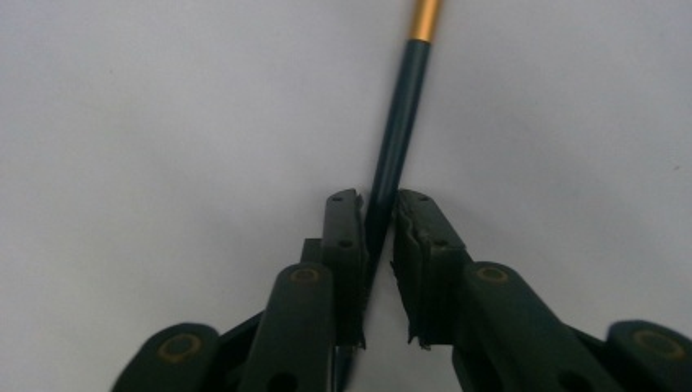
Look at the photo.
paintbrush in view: YES
